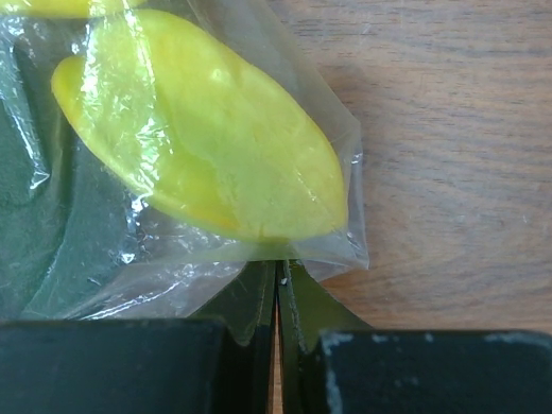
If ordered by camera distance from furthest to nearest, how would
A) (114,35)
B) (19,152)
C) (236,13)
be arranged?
(19,152) → (236,13) → (114,35)

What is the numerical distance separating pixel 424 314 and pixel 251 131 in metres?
0.111

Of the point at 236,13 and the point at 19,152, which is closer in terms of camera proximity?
the point at 236,13

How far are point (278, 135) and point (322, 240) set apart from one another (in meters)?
0.034

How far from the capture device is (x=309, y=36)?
0.146 metres

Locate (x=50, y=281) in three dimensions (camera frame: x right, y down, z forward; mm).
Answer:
(-99, 33, 183)

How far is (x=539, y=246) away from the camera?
6.21 inches

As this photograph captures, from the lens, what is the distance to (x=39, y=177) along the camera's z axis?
16.8 cm

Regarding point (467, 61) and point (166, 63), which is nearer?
point (166, 63)

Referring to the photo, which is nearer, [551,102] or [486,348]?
[486,348]

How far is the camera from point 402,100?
0.149 metres

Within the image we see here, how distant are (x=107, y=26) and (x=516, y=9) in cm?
12.8

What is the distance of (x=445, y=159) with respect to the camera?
15.3 centimetres

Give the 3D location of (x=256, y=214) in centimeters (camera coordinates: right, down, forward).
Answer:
(-0.6, 0.2, 11.8)

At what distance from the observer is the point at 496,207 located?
0.156m

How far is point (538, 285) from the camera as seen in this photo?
0.533 feet

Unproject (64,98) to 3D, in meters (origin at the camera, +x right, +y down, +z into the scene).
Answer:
(-0.057, -0.029, 0.112)

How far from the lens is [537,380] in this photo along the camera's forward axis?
0.031 meters

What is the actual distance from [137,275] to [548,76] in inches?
6.84

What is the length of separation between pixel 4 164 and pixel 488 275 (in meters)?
0.199

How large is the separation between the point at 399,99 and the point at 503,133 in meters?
0.039

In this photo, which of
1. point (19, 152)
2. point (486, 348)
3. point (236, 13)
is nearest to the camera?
point (486, 348)

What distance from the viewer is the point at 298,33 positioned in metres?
0.147
